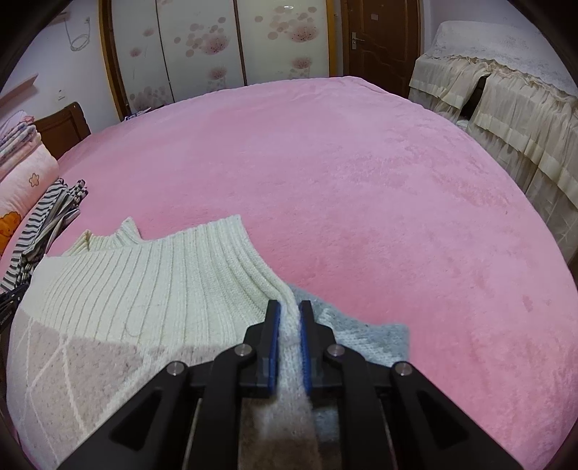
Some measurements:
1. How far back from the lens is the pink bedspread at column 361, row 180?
Relative to the camera, the pink bedspread at column 361, row 180 sits at a depth of 20.2 centimetres.
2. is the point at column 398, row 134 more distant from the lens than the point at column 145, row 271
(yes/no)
Yes.
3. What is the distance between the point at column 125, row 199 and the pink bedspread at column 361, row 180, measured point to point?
In the real scene, the point at column 125, row 199 and the pink bedspread at column 361, row 180 are separated by 30.7 centimetres, point to point.
